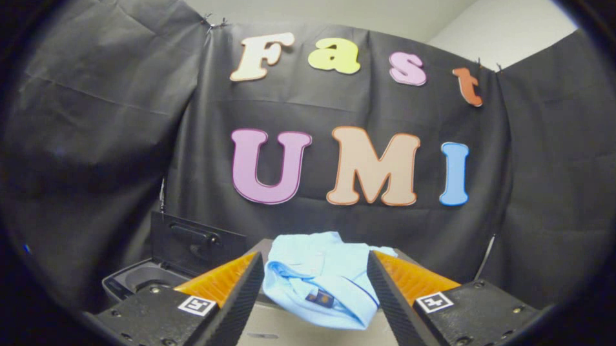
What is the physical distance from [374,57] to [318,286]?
930 mm

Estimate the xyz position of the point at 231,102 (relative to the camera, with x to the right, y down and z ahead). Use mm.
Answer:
(-312, -319, 772)

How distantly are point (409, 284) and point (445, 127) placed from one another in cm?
83.6

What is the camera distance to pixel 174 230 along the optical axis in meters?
0.514

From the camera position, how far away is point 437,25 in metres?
0.995

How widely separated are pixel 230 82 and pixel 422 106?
803 mm

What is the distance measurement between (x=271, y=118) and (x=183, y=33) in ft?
2.241

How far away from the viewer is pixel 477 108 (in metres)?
0.692

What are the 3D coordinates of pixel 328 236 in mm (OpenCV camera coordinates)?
(49, 175, 484)

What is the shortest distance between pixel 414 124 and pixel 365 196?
0.365 meters

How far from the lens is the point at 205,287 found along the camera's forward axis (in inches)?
3.38

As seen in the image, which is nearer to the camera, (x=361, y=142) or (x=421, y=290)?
(x=421, y=290)

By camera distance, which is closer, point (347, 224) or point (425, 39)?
point (347, 224)

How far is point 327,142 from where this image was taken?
2.390ft

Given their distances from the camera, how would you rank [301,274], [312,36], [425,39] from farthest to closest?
1. [425,39]
2. [312,36]
3. [301,274]

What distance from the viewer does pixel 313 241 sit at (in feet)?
1.474

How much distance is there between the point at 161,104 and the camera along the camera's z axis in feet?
2.103

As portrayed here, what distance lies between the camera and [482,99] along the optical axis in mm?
687

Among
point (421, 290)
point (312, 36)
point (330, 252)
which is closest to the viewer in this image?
point (421, 290)

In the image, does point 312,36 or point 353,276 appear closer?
point 353,276

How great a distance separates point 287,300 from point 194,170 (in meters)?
0.711

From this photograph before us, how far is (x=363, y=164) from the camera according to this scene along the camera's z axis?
0.702 m

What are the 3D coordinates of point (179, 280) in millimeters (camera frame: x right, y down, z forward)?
(-390, 372, 468)
